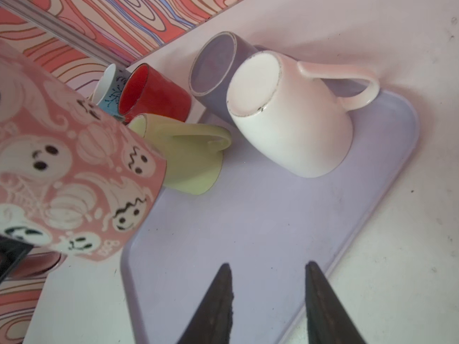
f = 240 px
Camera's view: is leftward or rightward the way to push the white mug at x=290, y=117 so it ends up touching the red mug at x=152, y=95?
leftward

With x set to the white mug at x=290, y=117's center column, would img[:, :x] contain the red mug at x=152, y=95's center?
yes

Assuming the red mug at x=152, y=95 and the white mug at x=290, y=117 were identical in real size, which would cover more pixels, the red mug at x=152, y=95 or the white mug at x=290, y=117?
the white mug

